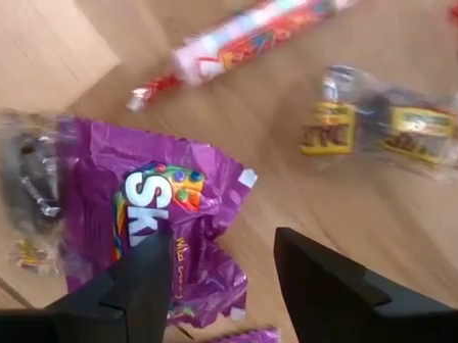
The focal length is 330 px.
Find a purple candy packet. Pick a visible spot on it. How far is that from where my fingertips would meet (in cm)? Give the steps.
Where the fingertips would meet: at (230, 241), depth ≈ 10.9 cm
Purple candy packet: at (148, 182), depth ≈ 10.0 cm
Forward = object depth − fingertip depth = 10.0 − 10.9 = -0.9 cm
Right of the fingertips ≈ -2.5 cm
Down from the fingertips ≈ -1.9 cm
Distance = √(forward² + right² + down²) = √((-0.9)² + (-2.5)² + (-1.9)²) = 3.3 cm
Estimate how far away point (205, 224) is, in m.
0.109
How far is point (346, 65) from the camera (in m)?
0.108
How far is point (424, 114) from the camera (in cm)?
10.3
